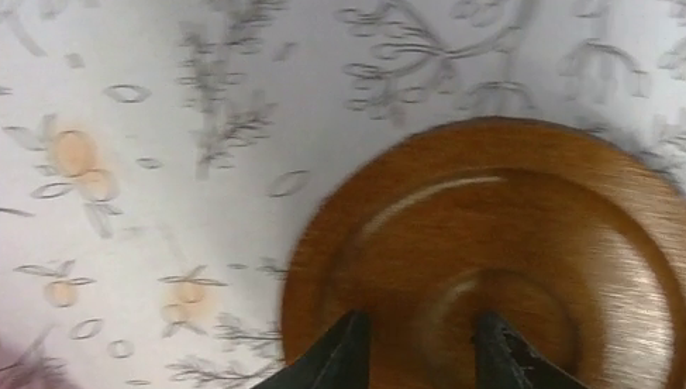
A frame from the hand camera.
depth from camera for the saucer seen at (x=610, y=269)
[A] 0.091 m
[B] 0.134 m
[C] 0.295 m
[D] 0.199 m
B
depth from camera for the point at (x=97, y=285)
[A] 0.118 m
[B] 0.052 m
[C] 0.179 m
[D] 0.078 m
C
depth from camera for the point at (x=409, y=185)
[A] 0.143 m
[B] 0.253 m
A
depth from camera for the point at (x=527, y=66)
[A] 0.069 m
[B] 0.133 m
B
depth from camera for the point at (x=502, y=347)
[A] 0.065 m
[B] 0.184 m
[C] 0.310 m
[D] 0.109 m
D
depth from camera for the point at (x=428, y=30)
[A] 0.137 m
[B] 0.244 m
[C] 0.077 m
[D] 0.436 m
A
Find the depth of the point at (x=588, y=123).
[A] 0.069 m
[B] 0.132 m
B
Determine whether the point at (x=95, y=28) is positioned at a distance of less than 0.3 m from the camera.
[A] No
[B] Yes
B
